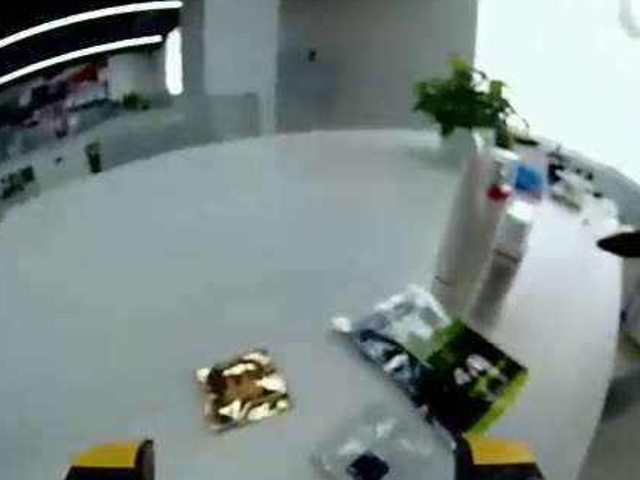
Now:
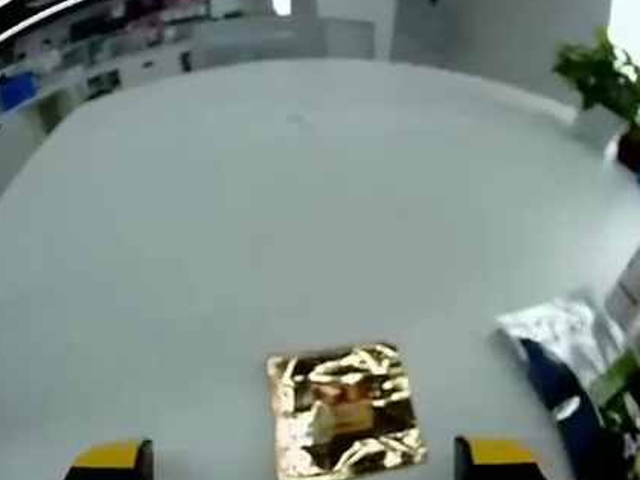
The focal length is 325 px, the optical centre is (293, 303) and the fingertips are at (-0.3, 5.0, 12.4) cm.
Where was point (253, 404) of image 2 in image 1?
[190, 396]
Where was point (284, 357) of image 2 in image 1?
[204, 368]
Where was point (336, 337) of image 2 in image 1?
[232, 353]
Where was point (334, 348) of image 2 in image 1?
[232, 358]
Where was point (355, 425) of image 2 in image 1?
[251, 395]
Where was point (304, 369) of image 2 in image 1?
[217, 372]
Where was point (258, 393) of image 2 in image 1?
[189, 392]
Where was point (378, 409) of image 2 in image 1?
[263, 386]
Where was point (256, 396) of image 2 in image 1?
[188, 394]
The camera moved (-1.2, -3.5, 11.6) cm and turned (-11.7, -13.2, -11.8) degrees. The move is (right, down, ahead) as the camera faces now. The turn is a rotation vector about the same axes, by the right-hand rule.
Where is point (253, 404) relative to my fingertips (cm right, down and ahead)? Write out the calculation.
Same point in image 1: (190, 396)
Lens distortion: small
Without the rotation = (190, 396) rotated by (11.7, 13.2, 11.8) degrees = (261, 311)
Shift in y = 311 - 404 = -93 px
Pixels from centre = 311 - 303 = 8 px
Depth = (focal length · move down - pixels from centre · move ahead) / shift = (325 · (-3.5) - 8 · 11.6) / (-93) = (-1137.5 - 92.8) / (-93) = -1230.3 / (-93) = 13.2 cm
Right of the camera ≈ -1.7 cm
Down from the camera ≈ 4.3 cm
Offset = (right, down, depth) - fingertips = (-1.7, 4.3, 13.2) - (-0.3, 5.0, 12.4) = (-1.4, -0.7, 0.8) cm
Would the fingertips close on that exact spot? maybe
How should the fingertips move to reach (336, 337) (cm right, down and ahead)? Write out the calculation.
Same point in image 1: (232, 353)
Lens distortion: small
Without the rotation = (232, 353) rotated by (11.7, 13.2, 11.8) degrees = (306, 281)
Shift in y = 281 - 337 = -56 px
Pixels from centre = 281 - 303 = -22 px
Depth = (focal length · move down - pixels from centre · move ahead) / shift = (325 · (-3.5) - (-22) · 11.6) / (-56) = (-1137.5 - (-255.2)) / (-56) = -882.3 / (-56) = 15.8 cm
Right of the camera = (x - centre x) · depth / focal length = (336 - 293) · 15.8 / 325 = 2.1 cm
Down from the camera = (y - centre y) · depth / focal length = (337 - 303) · 15.8 / 325 = 1.7 cm
Offset = (right, down, depth) - fingertips = (2.1, 1.7, 15.8) - (-0.3, 5.0, 12.4) = (2.4, -3.3, 3.4) cm
Would the fingertips close on that exact spot? no
